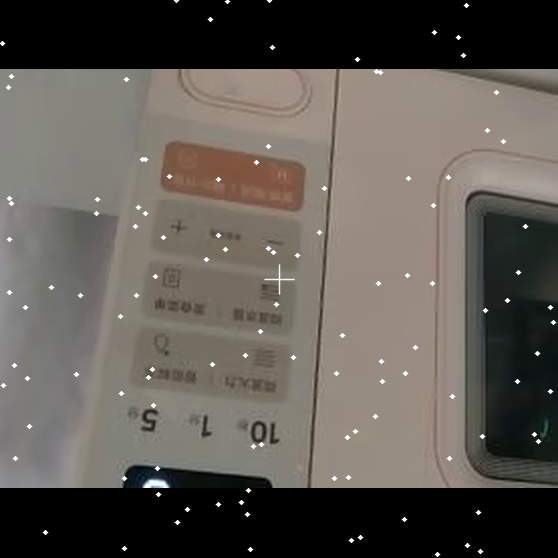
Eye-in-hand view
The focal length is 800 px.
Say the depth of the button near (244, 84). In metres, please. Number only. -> 0.342
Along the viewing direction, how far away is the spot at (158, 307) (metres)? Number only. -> 0.304
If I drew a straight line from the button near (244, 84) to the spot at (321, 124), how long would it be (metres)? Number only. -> 0.037
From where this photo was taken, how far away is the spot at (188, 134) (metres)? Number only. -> 0.329
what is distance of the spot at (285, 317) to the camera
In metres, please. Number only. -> 0.313
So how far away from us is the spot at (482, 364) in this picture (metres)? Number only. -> 0.328
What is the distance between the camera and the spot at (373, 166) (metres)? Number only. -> 0.343
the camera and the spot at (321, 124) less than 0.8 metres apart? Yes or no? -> yes
